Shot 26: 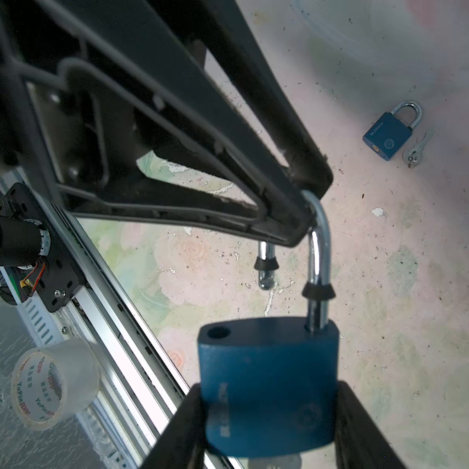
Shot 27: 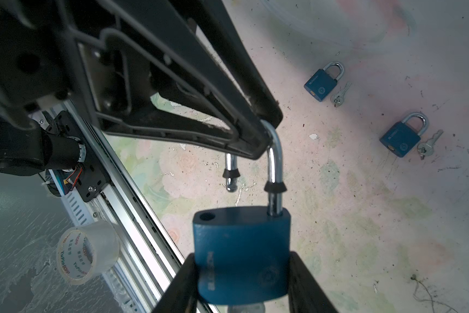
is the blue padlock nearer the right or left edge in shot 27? Right
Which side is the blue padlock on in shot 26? Right
